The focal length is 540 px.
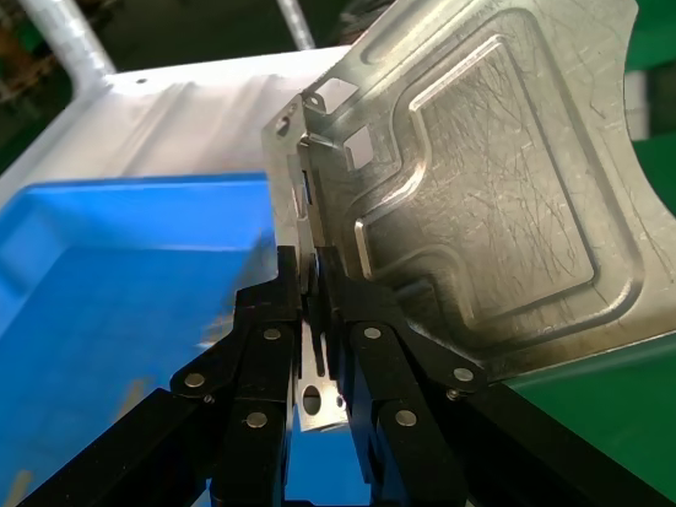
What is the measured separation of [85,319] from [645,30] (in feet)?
4.434

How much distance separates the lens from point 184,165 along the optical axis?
58.2 cm

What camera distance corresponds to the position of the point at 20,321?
436mm

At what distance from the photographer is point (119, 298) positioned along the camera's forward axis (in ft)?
1.404

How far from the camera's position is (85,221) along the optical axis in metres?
0.471

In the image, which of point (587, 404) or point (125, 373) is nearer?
point (125, 373)

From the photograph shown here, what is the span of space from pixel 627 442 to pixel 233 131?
1.638ft

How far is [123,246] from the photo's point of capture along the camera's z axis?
0.478 metres

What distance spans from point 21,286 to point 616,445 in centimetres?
56.7

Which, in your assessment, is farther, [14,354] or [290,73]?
[290,73]

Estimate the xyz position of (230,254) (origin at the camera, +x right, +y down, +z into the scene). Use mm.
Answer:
(-91, 1, 437)

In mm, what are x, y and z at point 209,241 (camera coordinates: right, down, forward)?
(-109, -10, 441)

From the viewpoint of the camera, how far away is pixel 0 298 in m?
0.433

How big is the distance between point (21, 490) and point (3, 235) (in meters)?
0.229

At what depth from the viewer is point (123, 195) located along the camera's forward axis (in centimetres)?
43.6

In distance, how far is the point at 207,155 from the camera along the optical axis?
0.582 m

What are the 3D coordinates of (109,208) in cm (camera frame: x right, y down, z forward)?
(-20.1, -4.0, 45.0)

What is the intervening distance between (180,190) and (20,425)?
20.8 cm

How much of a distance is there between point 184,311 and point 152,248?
0.095 m

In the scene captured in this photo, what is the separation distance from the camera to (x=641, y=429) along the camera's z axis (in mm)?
531
